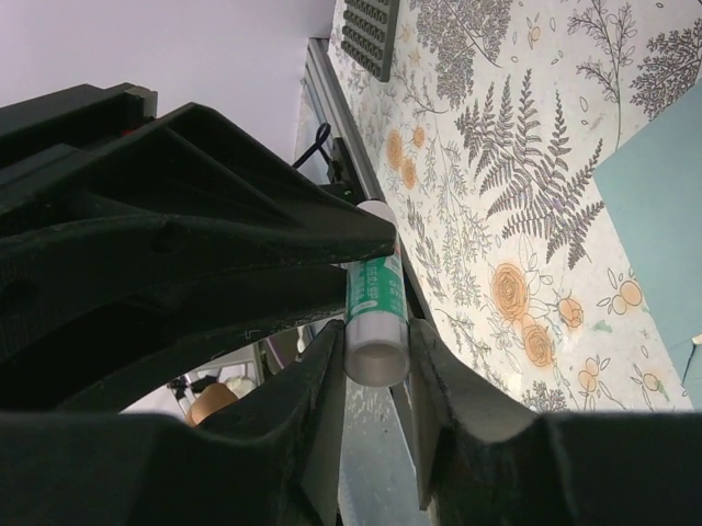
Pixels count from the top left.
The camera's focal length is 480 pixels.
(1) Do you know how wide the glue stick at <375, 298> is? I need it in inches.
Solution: 0.7
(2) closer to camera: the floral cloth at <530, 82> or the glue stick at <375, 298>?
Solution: glue stick
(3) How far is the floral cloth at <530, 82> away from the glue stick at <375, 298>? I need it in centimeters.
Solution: 20.2
